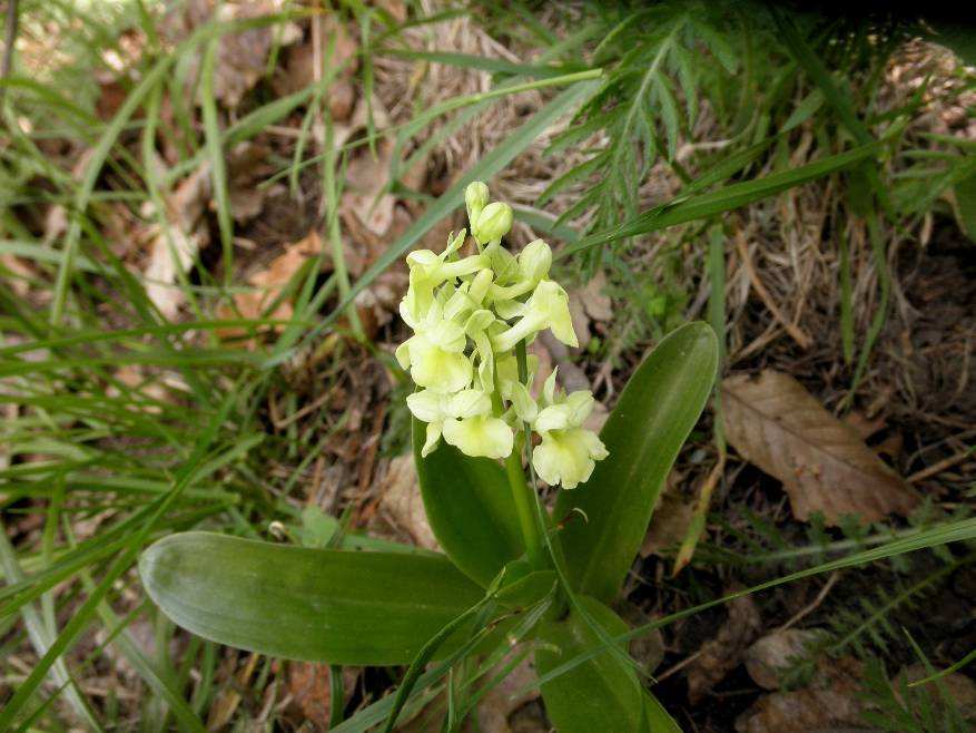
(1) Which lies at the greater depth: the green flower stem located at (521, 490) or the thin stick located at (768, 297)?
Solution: the thin stick
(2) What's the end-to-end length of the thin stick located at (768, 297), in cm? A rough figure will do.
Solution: 4 cm
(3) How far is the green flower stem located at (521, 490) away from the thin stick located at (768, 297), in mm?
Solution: 113 mm
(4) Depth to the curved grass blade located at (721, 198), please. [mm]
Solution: 200 mm
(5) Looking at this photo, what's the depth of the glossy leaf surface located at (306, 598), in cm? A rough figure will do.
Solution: 21 cm
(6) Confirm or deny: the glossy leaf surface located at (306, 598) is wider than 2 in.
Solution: no
